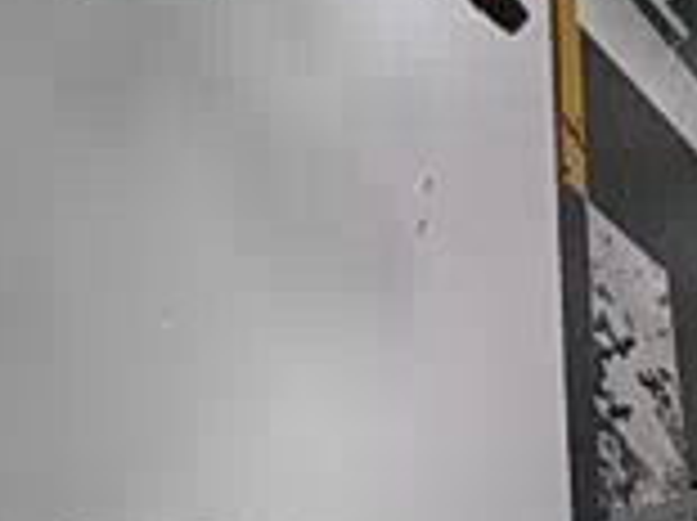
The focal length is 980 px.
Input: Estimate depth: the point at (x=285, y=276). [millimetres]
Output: 499 mm
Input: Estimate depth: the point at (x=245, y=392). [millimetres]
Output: 449 mm
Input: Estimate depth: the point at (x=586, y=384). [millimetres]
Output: 2152 mm
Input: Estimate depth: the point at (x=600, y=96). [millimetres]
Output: 2937 mm
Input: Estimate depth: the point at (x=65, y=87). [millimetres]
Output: 454 mm
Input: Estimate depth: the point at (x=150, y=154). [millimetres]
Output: 471 mm
